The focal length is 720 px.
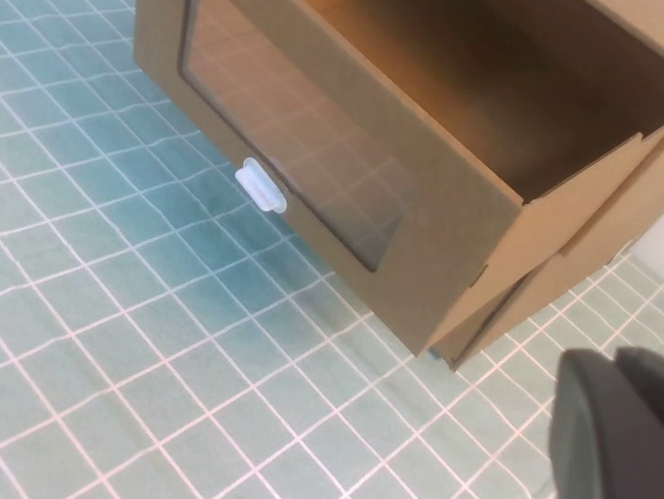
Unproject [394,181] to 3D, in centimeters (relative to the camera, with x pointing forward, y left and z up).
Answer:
(34.1, -3.0, 3.2)

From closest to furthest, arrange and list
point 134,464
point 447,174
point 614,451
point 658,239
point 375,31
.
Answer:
point 614,451 → point 447,174 → point 134,464 → point 375,31 → point 658,239

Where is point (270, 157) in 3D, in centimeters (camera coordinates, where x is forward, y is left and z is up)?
(40.7, 3.5, 5.2)

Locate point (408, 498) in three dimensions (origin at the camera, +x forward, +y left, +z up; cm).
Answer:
(48.1, -5.1, -16.6)

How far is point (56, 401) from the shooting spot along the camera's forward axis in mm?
440

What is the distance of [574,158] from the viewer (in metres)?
0.542

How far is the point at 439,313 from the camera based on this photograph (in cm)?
36.5

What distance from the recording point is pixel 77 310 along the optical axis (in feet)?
1.609

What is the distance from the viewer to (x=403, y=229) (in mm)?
351

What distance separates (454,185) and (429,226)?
0.106 feet

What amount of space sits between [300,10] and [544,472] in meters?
0.389

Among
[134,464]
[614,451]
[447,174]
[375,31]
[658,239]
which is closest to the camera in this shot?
[614,451]

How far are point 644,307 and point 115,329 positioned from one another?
0.529m

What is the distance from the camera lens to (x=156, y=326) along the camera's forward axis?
0.504m

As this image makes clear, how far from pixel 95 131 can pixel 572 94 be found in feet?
1.294

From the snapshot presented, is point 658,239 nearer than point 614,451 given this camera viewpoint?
No

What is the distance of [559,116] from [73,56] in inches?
17.30

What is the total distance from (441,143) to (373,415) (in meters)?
0.271

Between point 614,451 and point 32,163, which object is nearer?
point 614,451

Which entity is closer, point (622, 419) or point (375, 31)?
point (622, 419)

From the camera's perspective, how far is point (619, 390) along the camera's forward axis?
9.7cm

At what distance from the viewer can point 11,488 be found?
0.395m

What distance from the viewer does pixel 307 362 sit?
1.739 ft
